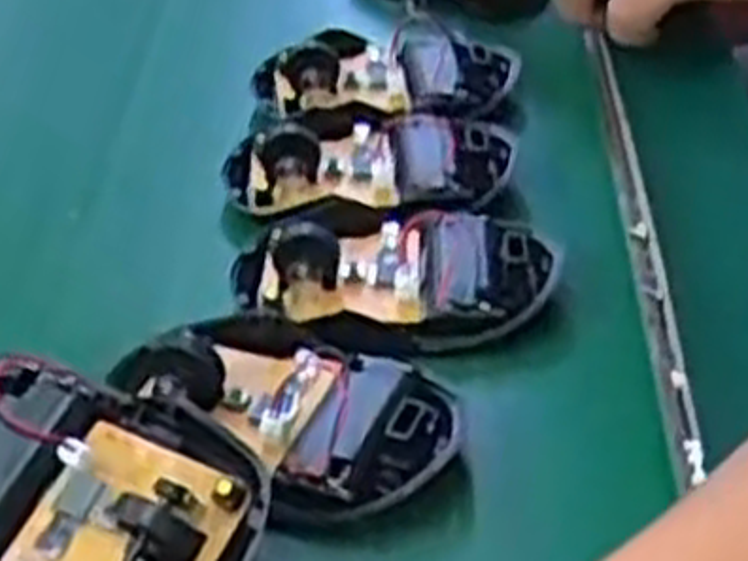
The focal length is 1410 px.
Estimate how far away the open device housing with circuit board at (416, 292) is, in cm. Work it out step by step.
Edge pixels: (231, 288), (561, 267)
Actual size ≈ 10.0 cm
Size in the image = √((561 − 231)² + (288 − 267)²) = 331 px
Distance from the camera = focal length × actual size / size in the image = 1410 × 10.0 / 331 = 42.6 cm
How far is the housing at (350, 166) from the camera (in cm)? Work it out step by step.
Edge pixels: (221, 172), (516, 159)
Actual size ≈ 10.0 cm
Size in the image = √((516 − 221)² + (172 − 159)²) = 295 px
Distance from the camera = focal length × actual size / size in the image = 1410 × 10.0 / 295 = 47.8 cm
